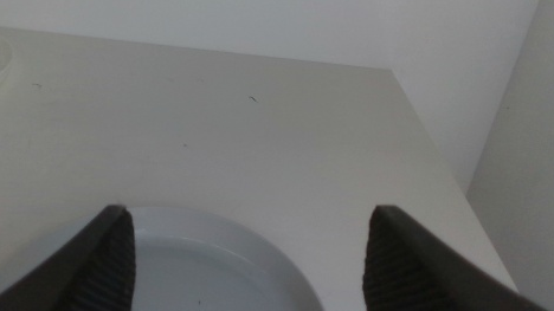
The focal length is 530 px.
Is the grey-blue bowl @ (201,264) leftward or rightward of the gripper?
Left

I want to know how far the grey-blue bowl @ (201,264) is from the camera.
Approx. 0.333 m

